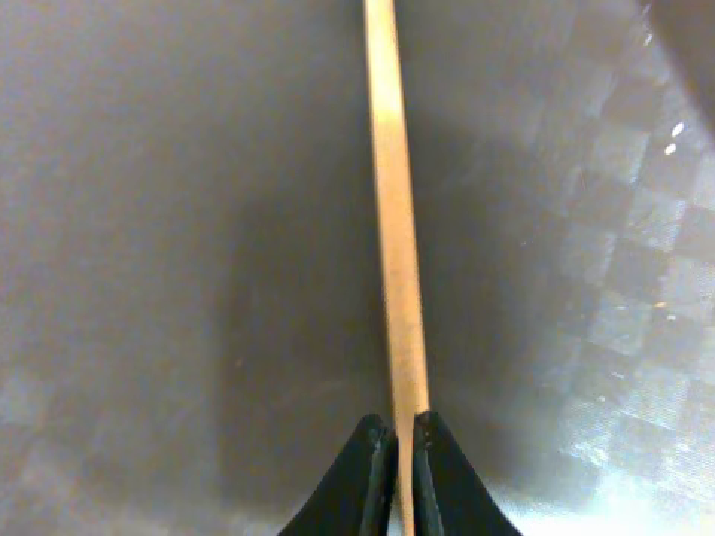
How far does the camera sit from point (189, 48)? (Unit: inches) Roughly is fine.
5 in
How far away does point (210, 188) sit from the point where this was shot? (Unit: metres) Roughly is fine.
0.12 m
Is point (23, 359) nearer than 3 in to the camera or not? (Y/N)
N
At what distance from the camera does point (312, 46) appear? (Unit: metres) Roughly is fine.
0.12 m
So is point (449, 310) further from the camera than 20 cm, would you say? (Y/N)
N
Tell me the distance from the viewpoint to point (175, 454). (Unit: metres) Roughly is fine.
0.11 m
